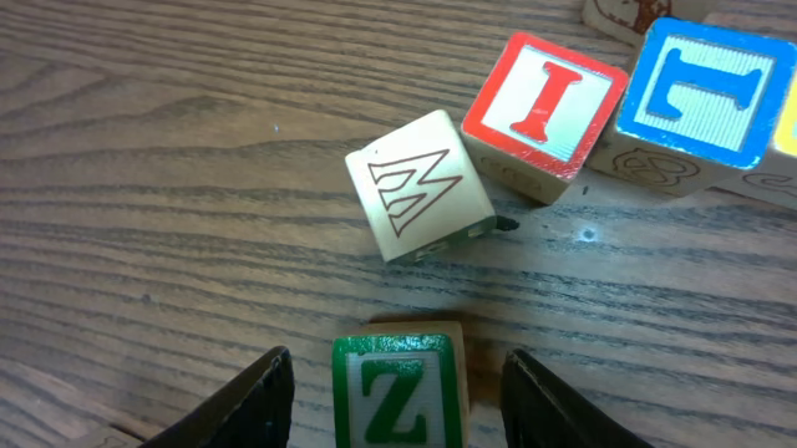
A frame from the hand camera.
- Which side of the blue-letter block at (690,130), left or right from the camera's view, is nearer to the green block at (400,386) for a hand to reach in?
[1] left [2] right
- 1
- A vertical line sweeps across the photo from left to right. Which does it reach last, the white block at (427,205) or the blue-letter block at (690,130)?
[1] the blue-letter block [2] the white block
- 1
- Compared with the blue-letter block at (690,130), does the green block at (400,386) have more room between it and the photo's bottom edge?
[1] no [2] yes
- 1
